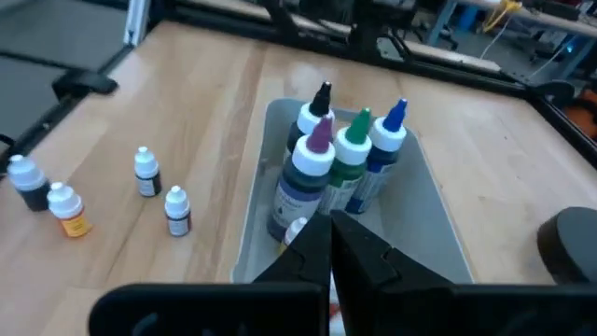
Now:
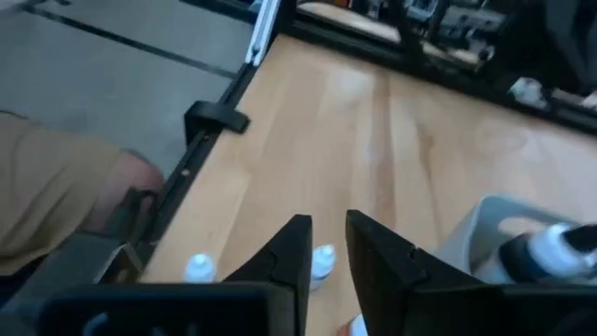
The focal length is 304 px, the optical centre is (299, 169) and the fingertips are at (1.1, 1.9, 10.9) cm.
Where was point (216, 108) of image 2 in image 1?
[85, 76]
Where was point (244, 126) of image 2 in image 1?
[111, 89]
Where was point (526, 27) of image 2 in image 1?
out of view
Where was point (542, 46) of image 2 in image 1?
out of view
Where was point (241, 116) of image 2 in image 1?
[109, 82]
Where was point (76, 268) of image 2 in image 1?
out of view
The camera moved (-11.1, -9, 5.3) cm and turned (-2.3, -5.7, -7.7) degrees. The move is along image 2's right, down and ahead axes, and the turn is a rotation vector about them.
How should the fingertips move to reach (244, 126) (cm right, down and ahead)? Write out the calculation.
In image 1: (111, 89)
Lens distortion: small
Corrected for the turn = (111, 89) rotated by (2.3, 5.7, 7.7) degrees = (161, 59)
Parallax in x = 161 - 244 = -83 px
Pixels from centre = 161 - 299 = -138 px
Depth = (focal length × move right - pixels from centre × move ahead) / parallax = (304 × (-11.1) - (-138) × 5.3) / (-83) = (-3374.4 - (-731.4)) / (-83) = -2643 / (-83) = 31.8 cm
Right of the camera = (x - centre x) × depth / focal length = (244 - 299) × 31.8 / 304 = -5.8 cm
Down from the camera = (y - centre y) × depth / focal length = (126 - 169) × 31.8 / 304 = -4.5 cm
Offset = (right, down, depth) - fingertips = (-5.8, -4.5, 31.8) - (1.1, 1.9, 10.9) = (-6.9, -6.4, 20.9) cm
Would the fingertips close on that exact spot? no
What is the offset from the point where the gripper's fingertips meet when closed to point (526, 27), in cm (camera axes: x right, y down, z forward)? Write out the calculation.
In image 1: out of view, so can't triangulate
Depth by eye ≈ 21.9 cm
Right of the camera ≈ 16.6 cm
Down from the camera ≈ -10.4 cm
Offset = (right, down, depth) - fingertips = (16.6, -10.4, 21.9) - (1.1, 1.9, 10.9) = (15.5, -12.3, 11.0) cm
Would the fingertips close on that exact spot? no
